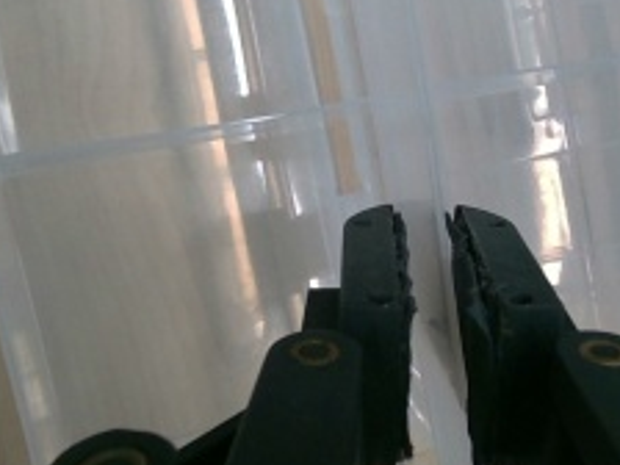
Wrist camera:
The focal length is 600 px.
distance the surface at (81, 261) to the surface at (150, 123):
66 mm.
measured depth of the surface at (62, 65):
261 mm.
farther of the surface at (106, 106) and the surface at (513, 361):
The surface at (106, 106).
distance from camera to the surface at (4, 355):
257 mm.
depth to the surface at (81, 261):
265 mm.
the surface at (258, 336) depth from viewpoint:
279 mm.
